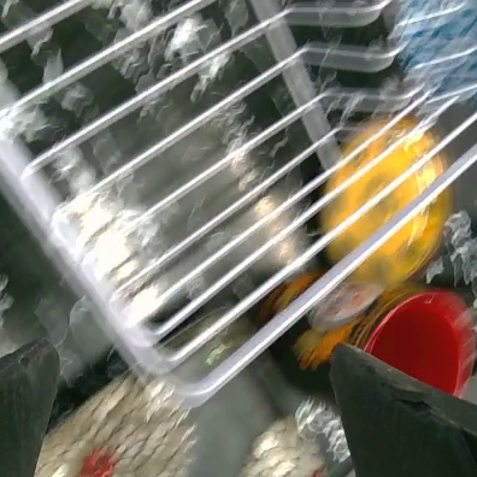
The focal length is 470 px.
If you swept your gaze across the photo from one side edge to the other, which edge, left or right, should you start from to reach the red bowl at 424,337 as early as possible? right
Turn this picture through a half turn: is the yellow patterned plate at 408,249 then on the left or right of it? left
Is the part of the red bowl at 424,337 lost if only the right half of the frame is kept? no
